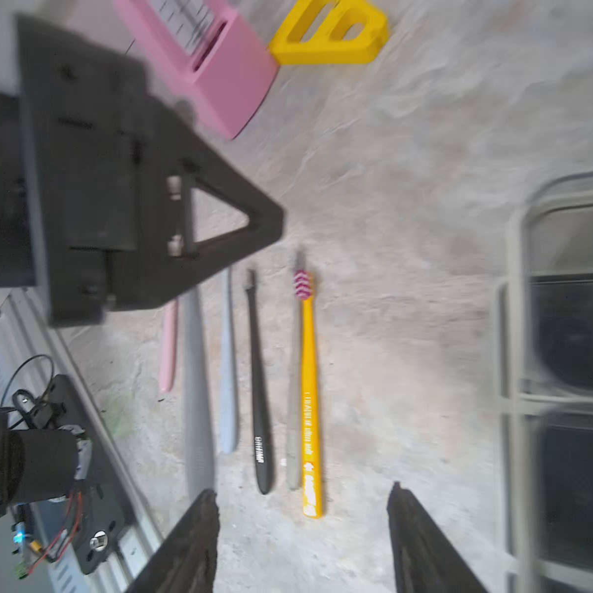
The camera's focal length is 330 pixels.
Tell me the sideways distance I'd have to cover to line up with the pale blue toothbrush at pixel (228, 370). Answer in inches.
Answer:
2.9 inches to the left to line up with the pale blue toothbrush at pixel (228, 370).
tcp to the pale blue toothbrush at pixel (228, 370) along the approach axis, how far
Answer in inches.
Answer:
7.6 inches more.
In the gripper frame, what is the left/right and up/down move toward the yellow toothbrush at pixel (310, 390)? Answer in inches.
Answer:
To center the yellow toothbrush at pixel (310, 390) on the tool axis, the gripper moves 0.1 inches to the right and 3.2 inches down.
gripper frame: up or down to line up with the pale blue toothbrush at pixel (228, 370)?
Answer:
In the gripper frame, the vertical direction toward the pale blue toothbrush at pixel (228, 370) is down.
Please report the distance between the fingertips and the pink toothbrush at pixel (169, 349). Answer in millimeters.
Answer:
Looks like 288 millimeters.
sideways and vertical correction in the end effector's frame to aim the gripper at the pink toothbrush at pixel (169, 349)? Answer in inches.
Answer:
The sideways and vertical offset from the gripper's axis to the pink toothbrush at pixel (169, 349) is 5.6 inches to the left and 3.8 inches down.
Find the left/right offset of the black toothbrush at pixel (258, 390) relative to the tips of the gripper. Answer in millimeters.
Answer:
41 millimeters to the left, more or less.
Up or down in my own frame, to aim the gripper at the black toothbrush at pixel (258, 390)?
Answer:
To aim directly at the black toothbrush at pixel (258, 390), the end effector must shift, in its own frame, down.
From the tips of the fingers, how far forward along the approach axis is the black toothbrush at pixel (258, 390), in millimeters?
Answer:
Around 167 millimeters to go.
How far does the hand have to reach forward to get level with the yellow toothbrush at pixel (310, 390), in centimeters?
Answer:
Roughly 15.0 centimeters ahead of the tips.
